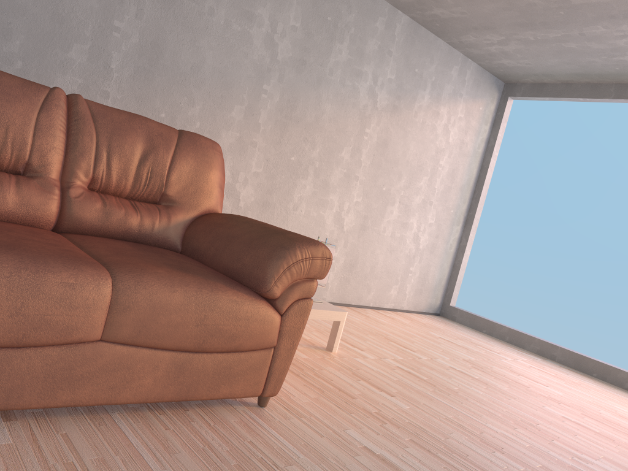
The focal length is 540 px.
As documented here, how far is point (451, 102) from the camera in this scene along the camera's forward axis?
5.06m

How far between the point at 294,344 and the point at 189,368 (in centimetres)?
43

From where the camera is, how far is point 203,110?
3489mm

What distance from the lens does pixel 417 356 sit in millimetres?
3551

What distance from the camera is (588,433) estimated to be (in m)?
2.82

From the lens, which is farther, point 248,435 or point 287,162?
point 287,162

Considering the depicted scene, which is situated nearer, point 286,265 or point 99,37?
point 286,265

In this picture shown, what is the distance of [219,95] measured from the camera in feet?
11.6

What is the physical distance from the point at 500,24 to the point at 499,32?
16 cm

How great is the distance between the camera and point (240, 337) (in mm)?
1833

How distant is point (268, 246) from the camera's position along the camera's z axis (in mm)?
1982

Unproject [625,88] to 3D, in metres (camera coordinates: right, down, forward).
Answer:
(2.67, -1.26, 4.66)

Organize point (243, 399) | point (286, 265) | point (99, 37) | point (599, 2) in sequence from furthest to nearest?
point (599, 2) > point (99, 37) > point (243, 399) > point (286, 265)

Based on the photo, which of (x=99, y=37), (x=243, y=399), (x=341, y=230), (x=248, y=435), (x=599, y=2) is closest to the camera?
(x=248, y=435)

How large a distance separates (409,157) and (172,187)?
295 cm

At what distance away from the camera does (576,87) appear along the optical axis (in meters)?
4.97

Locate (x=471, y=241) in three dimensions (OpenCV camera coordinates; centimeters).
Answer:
(162, 7, 559)

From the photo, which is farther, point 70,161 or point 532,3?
point 532,3

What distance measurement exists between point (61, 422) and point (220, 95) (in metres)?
2.47

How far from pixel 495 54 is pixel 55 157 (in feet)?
13.2

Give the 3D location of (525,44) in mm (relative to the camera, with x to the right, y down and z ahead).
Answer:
(1710, -1546, 4402)

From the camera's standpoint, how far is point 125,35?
309 cm

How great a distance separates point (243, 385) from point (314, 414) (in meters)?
0.35
